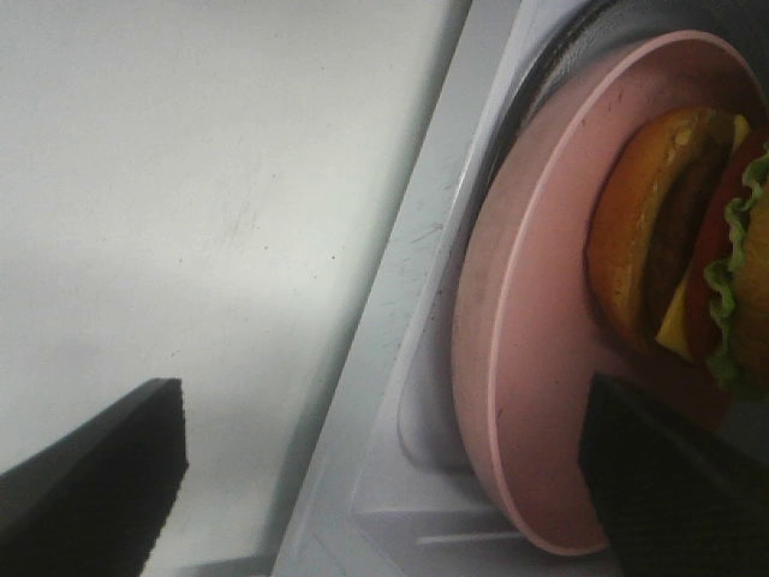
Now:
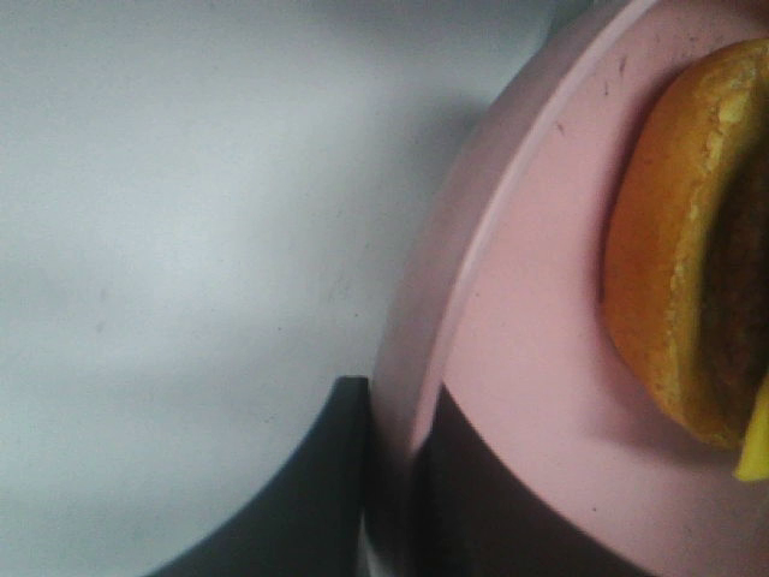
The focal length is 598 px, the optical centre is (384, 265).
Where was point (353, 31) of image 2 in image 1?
out of view
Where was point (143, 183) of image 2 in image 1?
[17, 119]
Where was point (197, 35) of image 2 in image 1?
out of view
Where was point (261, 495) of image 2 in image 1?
on the gripper
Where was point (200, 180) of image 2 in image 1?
[81, 117]
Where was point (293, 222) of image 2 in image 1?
[191, 163]
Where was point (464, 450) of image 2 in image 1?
on the gripper
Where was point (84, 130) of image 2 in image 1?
out of view
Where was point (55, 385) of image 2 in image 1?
out of view
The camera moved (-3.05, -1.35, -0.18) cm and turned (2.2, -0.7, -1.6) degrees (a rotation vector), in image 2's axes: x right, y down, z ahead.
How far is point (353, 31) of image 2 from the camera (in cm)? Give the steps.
Same point in image 1: out of view, so can't triangulate
Depth ≈ 20.6 cm
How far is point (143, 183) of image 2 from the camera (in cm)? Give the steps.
Same point in image 1: (17, 119)
Lens distortion: small
Corrected for the turn = (17, 119) rotated by (-2.2, 0.7, 1.6) degrees = (34, 134)
Shift in x = 34 - 143 = -109 px
Pixels from centre = 34 - 384 = -350 px
Depth = (focal length · move right - pixels from centre · move ahead) / shift = (598 · (-3.05) - (-350) · (-0.18)) / (-109) = (-1823.9 - 63) / (-109) = -1886.9 / (-109) = 17.3 cm
